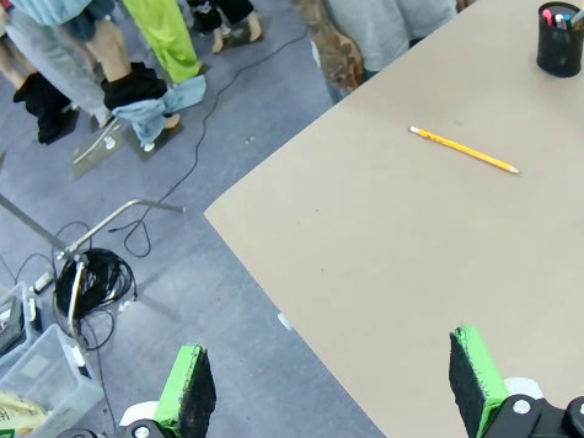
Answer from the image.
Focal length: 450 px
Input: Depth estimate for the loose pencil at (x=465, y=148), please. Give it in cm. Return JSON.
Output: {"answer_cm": 59.0}
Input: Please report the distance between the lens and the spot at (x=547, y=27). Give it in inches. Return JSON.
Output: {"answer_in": 21.5}
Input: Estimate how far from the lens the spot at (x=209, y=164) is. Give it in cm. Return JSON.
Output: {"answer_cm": 209.2}
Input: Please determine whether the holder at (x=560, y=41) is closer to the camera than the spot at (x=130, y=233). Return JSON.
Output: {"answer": true}
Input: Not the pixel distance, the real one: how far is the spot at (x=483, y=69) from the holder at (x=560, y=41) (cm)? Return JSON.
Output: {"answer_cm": 14.4}
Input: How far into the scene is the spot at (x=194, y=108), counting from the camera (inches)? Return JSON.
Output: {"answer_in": 93.6}
